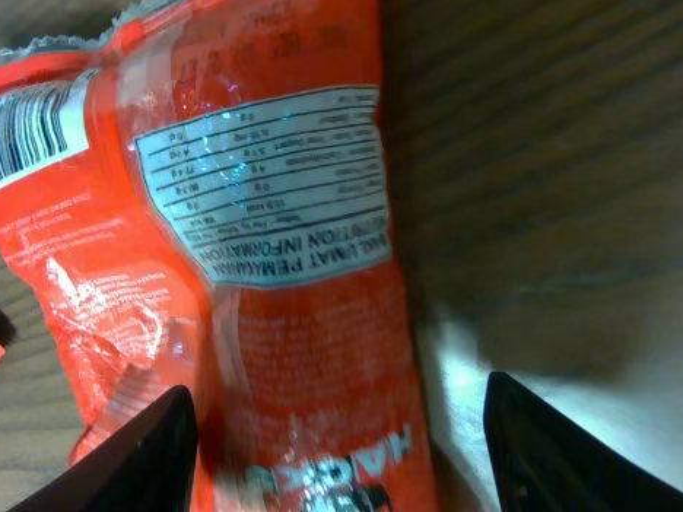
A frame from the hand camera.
[request] The crinkled red plastic packet at <162, 148> sits toward which compass direction, west or east, if this photo was taken with the camera level and looking south? Answer in JSON.
[reply] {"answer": "east"}
[request] Moving sideways, through which edge could the crinkled red plastic packet at <162, 148> leave the frame only after the longer trip: right or left? Answer in JSON.
[reply] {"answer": "right"}
